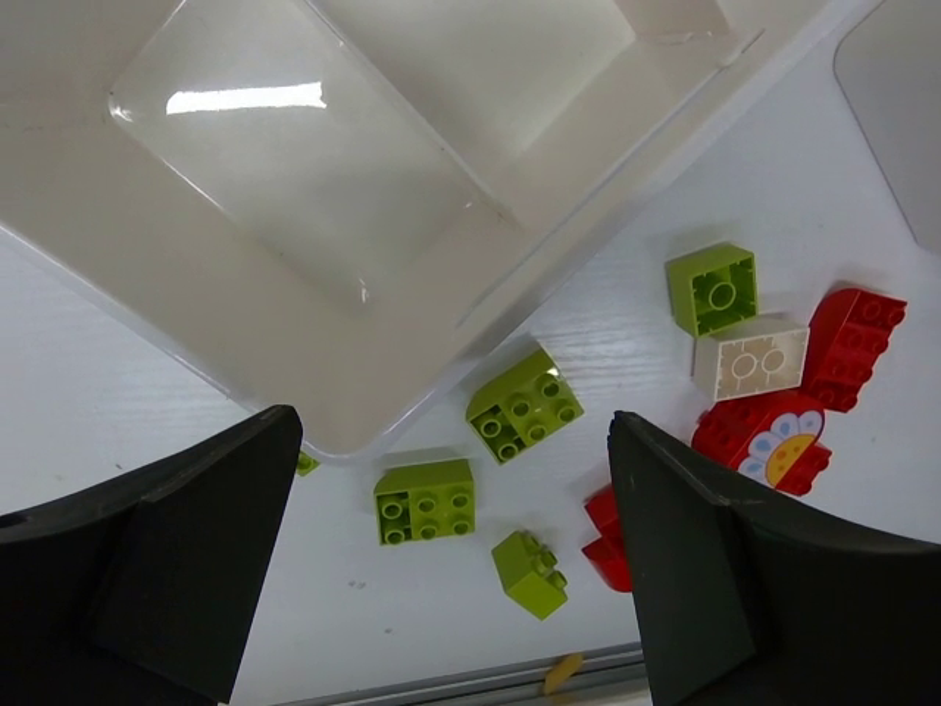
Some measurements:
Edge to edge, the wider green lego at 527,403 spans 4.5 centimeters.
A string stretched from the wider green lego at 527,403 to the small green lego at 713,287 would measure 9.7 centimeters.
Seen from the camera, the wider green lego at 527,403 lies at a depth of 25.7 centimeters.
